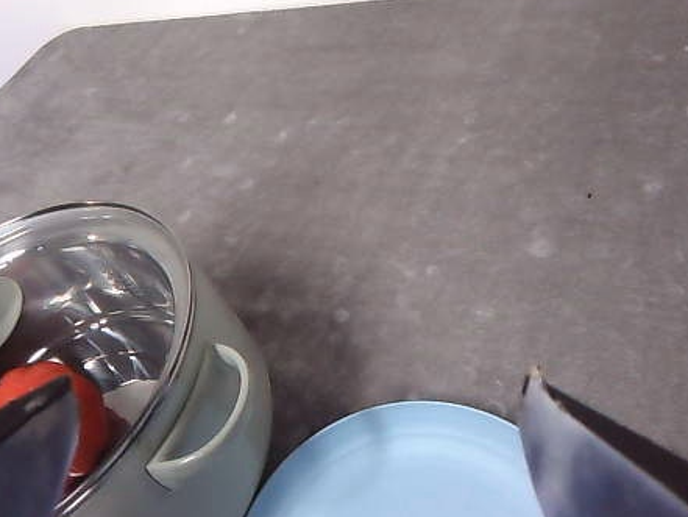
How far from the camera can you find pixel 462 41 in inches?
27.21

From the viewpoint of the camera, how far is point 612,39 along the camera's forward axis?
24.46 inches

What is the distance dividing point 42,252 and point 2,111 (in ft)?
1.821

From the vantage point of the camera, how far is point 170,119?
76.6 cm

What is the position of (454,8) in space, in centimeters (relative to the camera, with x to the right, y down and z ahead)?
(11.3, -25.7, 73.4)

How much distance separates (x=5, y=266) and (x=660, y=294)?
0.417 metres

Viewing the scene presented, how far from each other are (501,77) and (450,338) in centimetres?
27.8

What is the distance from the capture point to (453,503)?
1.300ft

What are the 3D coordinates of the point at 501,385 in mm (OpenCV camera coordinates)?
(96, 78, 439)

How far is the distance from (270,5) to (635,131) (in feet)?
1.623

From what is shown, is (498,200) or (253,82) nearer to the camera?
(498,200)

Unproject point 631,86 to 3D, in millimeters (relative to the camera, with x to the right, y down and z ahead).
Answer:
(227, -136, 576)

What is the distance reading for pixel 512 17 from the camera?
2.263ft

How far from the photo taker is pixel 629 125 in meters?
0.548

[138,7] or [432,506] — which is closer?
[432,506]

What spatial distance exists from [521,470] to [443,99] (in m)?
0.359

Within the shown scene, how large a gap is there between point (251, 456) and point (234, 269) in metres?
0.214

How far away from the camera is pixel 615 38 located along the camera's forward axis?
2.038 ft

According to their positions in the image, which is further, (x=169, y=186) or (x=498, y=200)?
(x=169, y=186)

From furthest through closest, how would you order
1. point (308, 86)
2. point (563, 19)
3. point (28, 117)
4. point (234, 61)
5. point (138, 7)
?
point (138, 7) → point (28, 117) → point (234, 61) → point (308, 86) → point (563, 19)

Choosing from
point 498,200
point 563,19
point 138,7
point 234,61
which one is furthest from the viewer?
point 138,7

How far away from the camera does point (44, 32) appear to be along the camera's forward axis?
1.055 meters

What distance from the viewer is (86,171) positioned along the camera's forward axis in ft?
2.462
